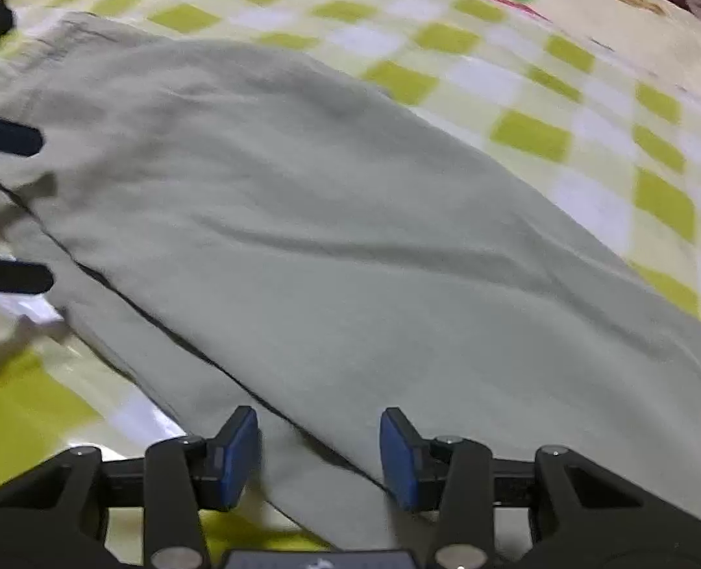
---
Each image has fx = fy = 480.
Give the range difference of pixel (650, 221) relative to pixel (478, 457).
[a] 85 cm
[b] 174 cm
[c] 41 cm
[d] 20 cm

[d] 20 cm

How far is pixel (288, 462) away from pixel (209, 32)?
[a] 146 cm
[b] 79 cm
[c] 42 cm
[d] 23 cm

[c] 42 cm

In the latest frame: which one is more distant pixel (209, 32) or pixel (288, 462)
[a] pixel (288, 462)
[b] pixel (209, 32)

[b] pixel (209, 32)

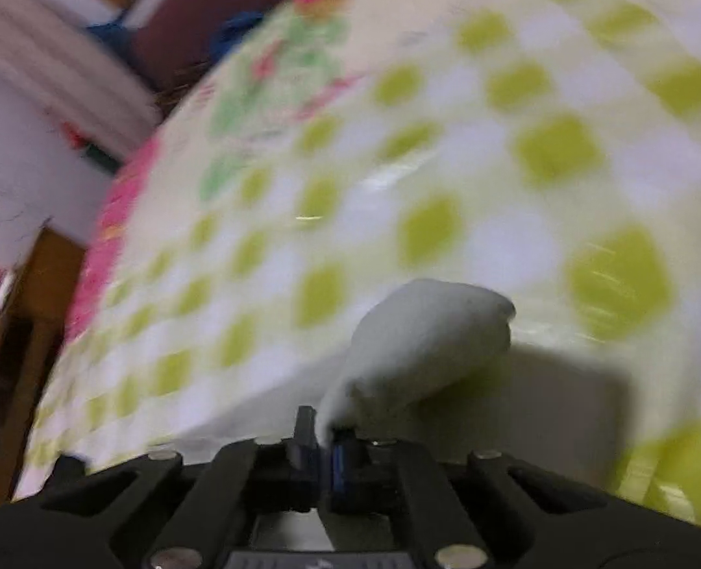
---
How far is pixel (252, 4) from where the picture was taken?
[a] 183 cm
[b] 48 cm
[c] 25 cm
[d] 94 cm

[a] 183 cm

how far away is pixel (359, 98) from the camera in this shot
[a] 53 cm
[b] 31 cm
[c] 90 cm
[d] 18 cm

[a] 53 cm

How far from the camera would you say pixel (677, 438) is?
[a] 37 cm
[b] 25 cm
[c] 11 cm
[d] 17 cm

[d] 17 cm

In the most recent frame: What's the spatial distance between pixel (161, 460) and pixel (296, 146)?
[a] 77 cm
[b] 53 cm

[b] 53 cm

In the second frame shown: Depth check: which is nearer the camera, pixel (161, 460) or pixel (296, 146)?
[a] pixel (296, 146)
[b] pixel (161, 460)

[b] pixel (161, 460)

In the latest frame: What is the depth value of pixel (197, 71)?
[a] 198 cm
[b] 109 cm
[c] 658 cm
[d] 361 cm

[a] 198 cm

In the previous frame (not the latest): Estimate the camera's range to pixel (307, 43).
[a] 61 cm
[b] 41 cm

[b] 41 cm

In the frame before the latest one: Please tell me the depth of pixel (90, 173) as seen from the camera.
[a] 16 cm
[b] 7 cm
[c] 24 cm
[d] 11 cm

[c] 24 cm

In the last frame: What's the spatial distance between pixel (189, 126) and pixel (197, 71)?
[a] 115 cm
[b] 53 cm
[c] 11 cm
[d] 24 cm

[a] 115 cm

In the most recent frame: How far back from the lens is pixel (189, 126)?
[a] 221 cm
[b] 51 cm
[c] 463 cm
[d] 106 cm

[d] 106 cm

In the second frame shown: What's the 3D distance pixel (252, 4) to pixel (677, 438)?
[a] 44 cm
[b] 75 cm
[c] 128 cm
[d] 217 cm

[d] 217 cm

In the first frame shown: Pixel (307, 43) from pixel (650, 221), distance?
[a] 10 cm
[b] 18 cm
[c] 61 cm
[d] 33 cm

[d] 33 cm

